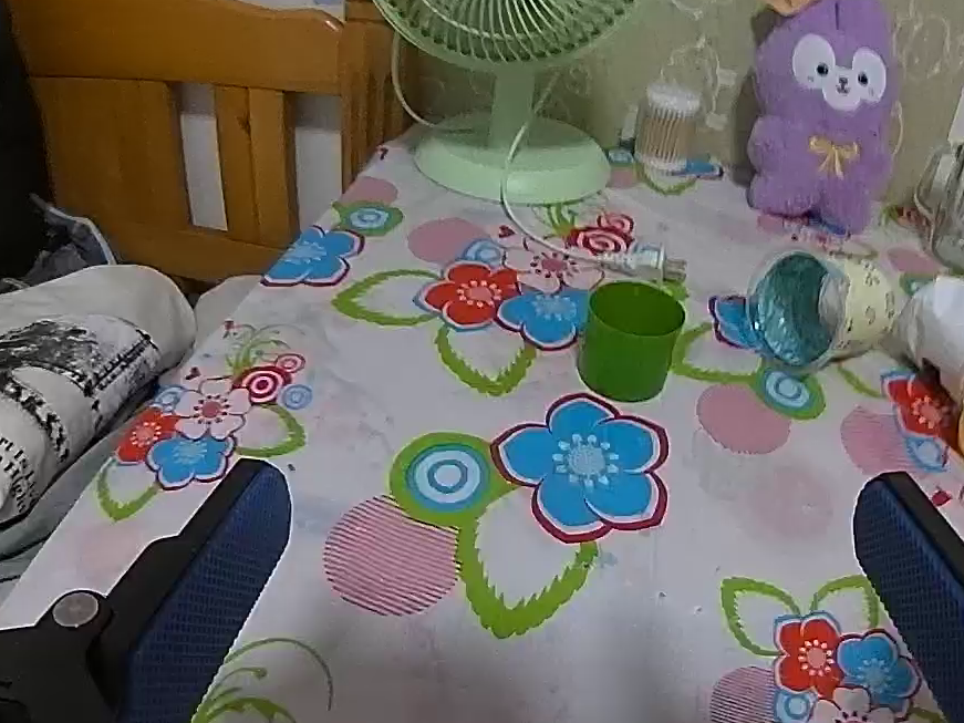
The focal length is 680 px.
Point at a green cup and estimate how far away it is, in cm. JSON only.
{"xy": [631, 341], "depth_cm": 33.8}
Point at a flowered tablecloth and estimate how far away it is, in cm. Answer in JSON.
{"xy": [562, 718], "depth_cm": 20.5}
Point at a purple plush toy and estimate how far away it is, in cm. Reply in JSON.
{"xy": [828, 109], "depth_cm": 55.1}
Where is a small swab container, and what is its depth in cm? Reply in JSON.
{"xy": [667, 127], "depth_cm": 62.8}
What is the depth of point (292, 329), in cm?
36.9
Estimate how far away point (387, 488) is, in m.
0.286
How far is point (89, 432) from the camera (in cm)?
40.1
